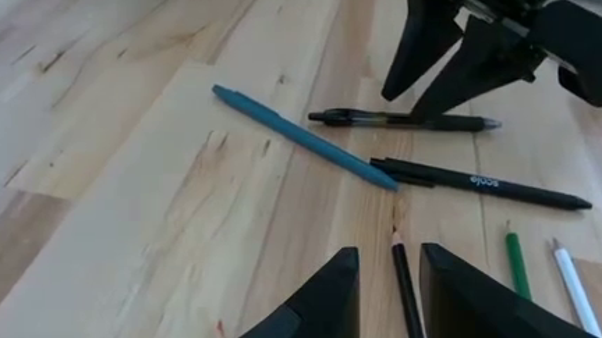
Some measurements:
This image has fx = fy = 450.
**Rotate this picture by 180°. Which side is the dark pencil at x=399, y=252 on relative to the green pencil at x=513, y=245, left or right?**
right

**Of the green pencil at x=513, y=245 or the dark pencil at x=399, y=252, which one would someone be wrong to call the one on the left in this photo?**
the green pencil

